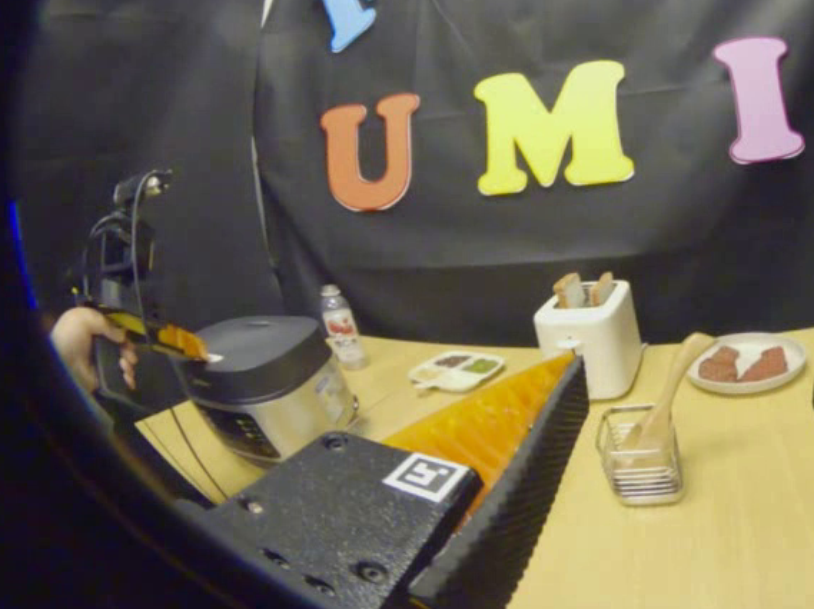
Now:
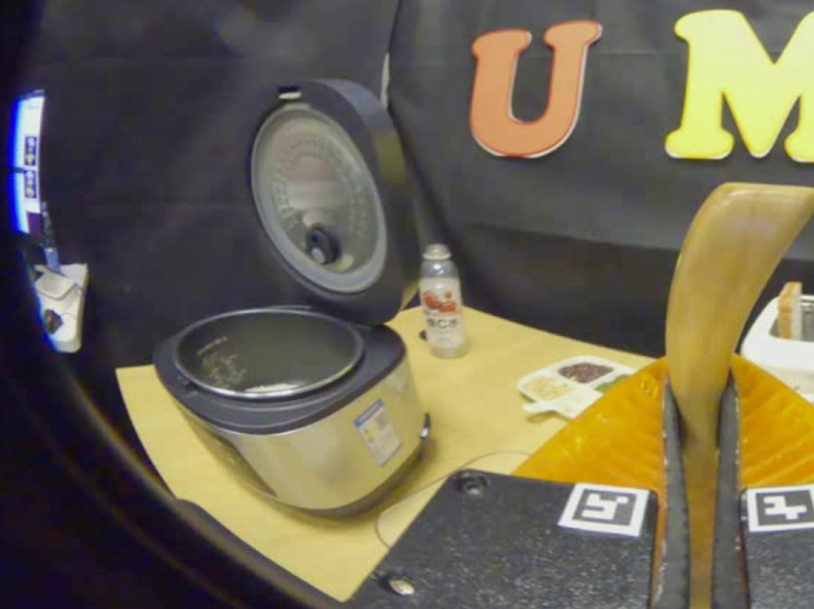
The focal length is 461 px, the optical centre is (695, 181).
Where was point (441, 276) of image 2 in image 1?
[336, 308]
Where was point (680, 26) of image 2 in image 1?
[477, 90]
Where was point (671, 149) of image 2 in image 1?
[483, 189]
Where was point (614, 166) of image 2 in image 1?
[443, 208]
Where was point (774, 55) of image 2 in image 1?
[549, 105]
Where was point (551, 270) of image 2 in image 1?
[413, 295]
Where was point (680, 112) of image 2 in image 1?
[485, 159]
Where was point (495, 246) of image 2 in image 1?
[367, 282]
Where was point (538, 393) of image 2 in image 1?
[423, 377]
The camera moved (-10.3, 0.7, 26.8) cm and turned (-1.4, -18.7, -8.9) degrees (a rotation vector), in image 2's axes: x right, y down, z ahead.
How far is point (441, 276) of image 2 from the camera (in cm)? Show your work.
Same point in image 1: (336, 308)
Lens distortion: too large to triangulate
Estimated depth ≈ 58.9 cm
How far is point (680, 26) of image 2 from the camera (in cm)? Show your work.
Same point in image 1: (477, 90)
Lens distortion: too large to triangulate
Estimated depth ≈ 81.0 cm
